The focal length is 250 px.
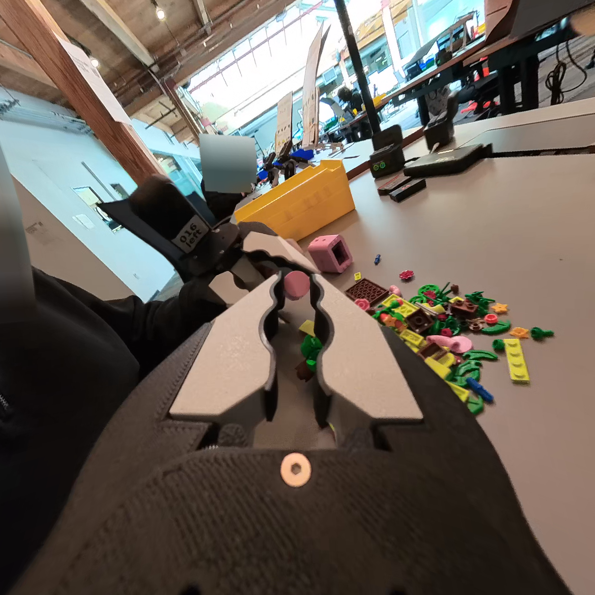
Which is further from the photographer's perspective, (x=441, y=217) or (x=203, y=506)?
(x=441, y=217)

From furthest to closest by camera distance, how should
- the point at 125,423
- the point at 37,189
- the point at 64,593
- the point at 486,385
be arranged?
the point at 37,189
the point at 486,385
the point at 125,423
the point at 64,593

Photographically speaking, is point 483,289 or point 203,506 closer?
point 203,506

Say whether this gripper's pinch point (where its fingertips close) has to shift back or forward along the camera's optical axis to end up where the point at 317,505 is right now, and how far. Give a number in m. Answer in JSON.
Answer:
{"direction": "back", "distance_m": 0.108}

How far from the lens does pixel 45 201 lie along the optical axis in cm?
309.6

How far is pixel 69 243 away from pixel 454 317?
4413mm

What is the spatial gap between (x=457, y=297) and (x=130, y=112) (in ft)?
21.959

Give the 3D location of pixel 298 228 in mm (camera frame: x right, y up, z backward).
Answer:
(2, 150, -544)

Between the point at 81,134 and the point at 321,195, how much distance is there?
20.087 ft

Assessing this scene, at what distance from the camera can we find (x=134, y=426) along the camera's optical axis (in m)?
0.061

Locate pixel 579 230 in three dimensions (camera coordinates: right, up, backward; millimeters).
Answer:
(243, 58, -215)

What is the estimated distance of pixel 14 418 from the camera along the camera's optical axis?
0.701 ft

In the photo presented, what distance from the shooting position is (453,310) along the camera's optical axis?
203 mm

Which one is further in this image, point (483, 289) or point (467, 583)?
point (483, 289)

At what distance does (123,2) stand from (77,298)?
17.932 feet

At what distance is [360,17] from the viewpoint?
4807mm

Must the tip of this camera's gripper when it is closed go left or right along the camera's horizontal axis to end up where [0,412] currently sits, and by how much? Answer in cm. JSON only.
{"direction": "left", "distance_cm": 25.0}

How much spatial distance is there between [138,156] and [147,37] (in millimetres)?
4490

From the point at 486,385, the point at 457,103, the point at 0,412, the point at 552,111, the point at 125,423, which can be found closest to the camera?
the point at 125,423

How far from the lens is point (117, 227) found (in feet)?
13.997

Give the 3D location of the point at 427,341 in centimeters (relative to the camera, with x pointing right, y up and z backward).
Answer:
(9.9, -3.4, -19.1)

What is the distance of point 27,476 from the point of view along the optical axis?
0.644 feet

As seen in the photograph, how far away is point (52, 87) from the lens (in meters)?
3.763

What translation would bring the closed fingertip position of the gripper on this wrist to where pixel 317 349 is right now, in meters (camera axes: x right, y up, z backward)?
(0.017, -0.057, -0.055)

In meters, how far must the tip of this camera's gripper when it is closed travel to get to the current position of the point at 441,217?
0.290

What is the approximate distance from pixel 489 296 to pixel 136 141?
6.898 feet

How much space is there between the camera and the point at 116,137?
1568mm
